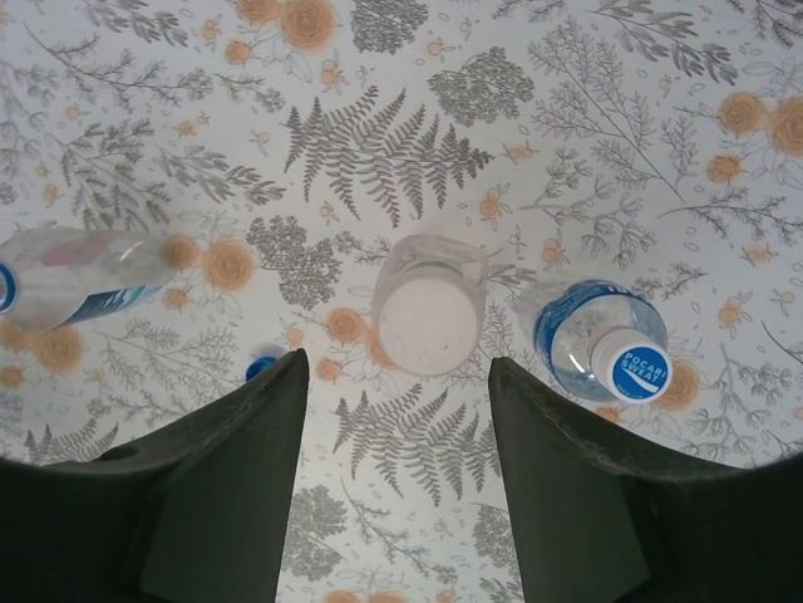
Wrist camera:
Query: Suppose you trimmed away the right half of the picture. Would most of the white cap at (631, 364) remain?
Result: No.
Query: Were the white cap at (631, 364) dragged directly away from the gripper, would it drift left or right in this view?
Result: Right.
